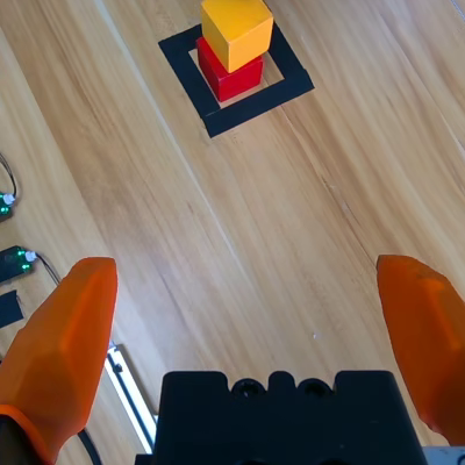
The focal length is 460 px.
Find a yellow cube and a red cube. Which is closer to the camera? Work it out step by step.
Yellow cube: pixel (236, 19), depth ≈ 31.9 cm
Red cube: pixel (226, 85), depth ≈ 37.3 cm
Comparison: 31.9 < 37.3
Closer to the camera: yellow cube
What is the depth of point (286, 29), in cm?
40.6
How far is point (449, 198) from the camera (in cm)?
38.4
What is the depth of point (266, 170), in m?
0.386
